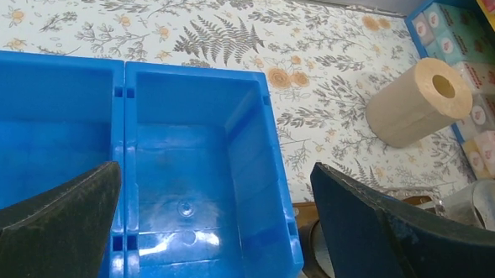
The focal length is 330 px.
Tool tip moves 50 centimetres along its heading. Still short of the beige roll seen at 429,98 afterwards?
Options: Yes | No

No

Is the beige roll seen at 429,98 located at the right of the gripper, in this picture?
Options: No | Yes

Yes

